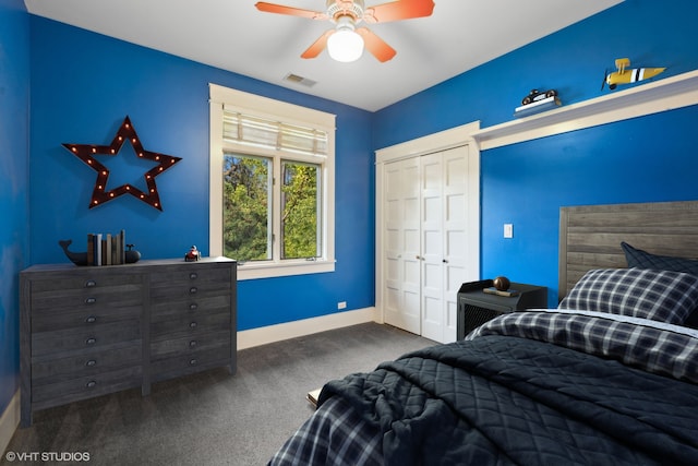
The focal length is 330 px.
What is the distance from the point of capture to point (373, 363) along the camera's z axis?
2932mm

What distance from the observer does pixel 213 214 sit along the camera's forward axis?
122 inches

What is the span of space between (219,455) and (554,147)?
10.2ft

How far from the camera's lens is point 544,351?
1.29 metres

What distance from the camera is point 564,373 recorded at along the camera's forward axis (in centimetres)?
111

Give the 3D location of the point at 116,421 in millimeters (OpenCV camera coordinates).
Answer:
(-1449, 1174, 2041)

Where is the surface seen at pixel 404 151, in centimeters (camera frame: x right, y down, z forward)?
(65, -96, 385)

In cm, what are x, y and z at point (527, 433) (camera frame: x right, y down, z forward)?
(44, 50, 82)

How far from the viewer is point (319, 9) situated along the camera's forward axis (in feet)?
7.72

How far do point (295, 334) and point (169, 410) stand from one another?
5.12ft

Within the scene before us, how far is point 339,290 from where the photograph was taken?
400 centimetres

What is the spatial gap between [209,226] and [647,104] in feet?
11.4

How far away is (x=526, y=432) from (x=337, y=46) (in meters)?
1.97

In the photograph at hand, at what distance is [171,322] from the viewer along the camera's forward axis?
245 centimetres

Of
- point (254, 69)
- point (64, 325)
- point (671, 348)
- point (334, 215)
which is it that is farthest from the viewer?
point (334, 215)

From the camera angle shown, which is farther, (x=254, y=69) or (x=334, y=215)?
(x=334, y=215)

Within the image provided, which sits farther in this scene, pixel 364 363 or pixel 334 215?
pixel 334 215

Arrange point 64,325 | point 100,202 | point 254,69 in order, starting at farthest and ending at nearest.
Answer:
point 254,69 > point 100,202 > point 64,325

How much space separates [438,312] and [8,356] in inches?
133

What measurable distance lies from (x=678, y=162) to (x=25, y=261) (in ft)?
14.2

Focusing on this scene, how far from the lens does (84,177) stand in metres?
2.54

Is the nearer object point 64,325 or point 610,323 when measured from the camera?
point 610,323

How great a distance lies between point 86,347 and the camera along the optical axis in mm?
2150
